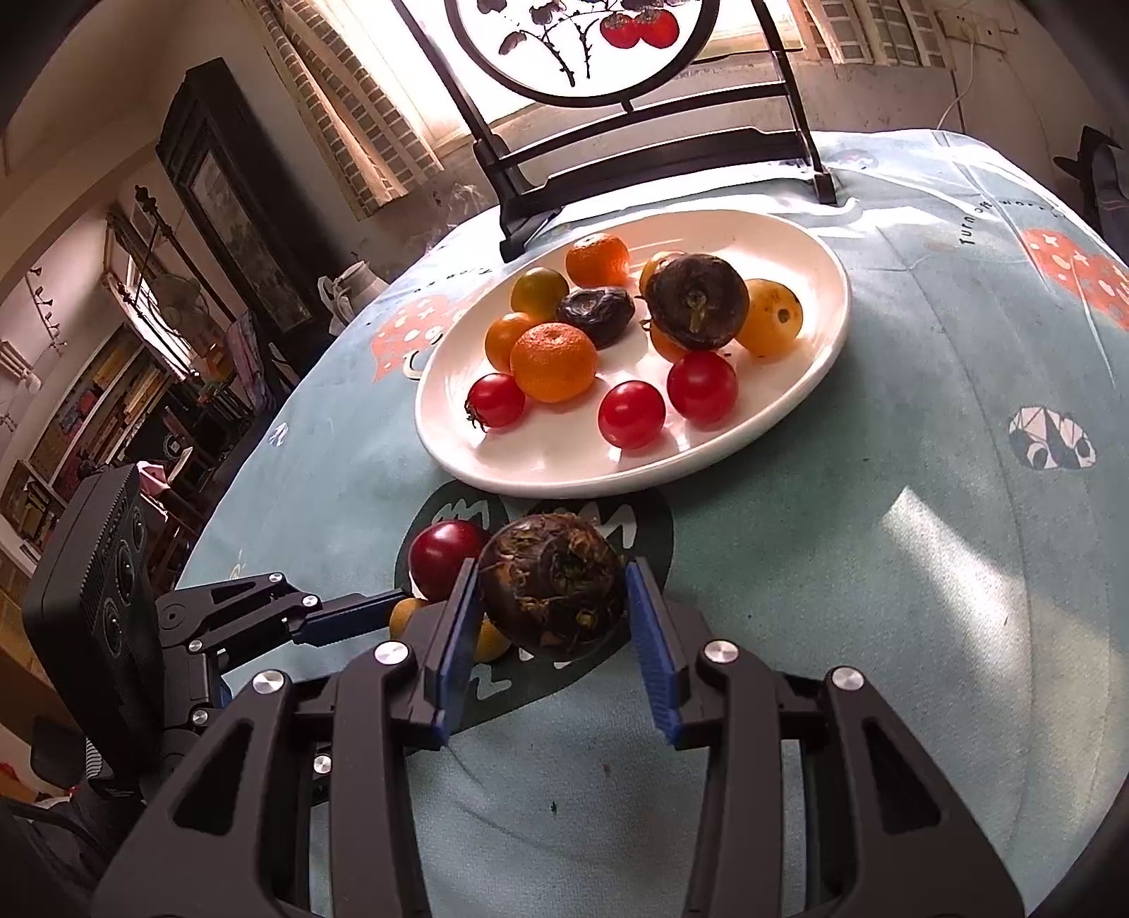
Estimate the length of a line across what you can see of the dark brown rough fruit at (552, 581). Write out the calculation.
Real span ≈ 4.2 cm
Edge pixels: (543, 513), (564, 660)
Apparent span = √((564 − 543)² + (660 − 513)²) = 148 px
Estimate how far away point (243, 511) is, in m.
0.353
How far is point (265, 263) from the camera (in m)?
1.267
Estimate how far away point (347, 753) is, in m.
0.050
